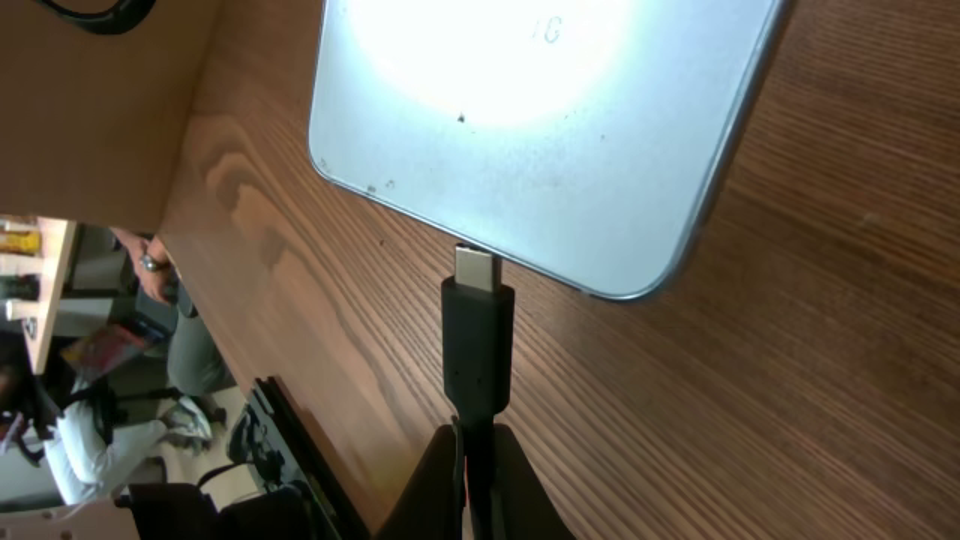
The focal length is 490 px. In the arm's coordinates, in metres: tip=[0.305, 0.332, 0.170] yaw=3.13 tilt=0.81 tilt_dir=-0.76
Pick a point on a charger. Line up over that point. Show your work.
Charger: pixel (479, 353)
Spot straight below the gripper: (702, 368)
Gap right in the picture ≈ 0.006 m (measured parallel to the ground, though from here the point appears left of the landing spot)
Gap up in the picture ≈ 0.019 m
Picture right, in the arm's axes = (cos(yaw), sin(yaw)) = (cos(3.13), sin(3.13)) = (-1.000, 0.012)
Picture up, in the arm's axes = (-sin(yaw), cos(yaw)) = (-0.012, -1.000)
Move = gap right × picture right + gap up × picture up = 0.006 × (-1.000, 0.012) + 0.019 × (-0.012, -1.000) = (-0.006, -0.019) m
Target = tip + move = (0.305, 0.332) + (-0.006, -0.019) = (0.299, 0.313) m
Distance to move = √((-0.006)² + (-0.019)²) = 0.01992 m
Lined up before the move (within 0.02 m)? 0.01992 < 0.02, so yes
